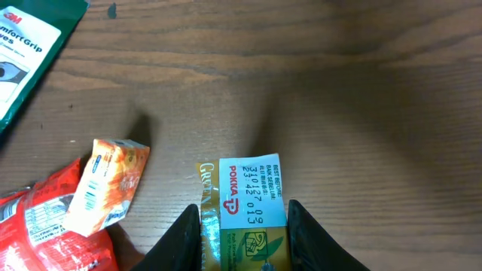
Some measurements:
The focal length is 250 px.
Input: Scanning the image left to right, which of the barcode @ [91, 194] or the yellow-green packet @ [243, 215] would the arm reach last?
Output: The yellow-green packet
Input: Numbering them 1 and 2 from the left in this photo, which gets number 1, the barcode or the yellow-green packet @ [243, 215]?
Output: The barcode
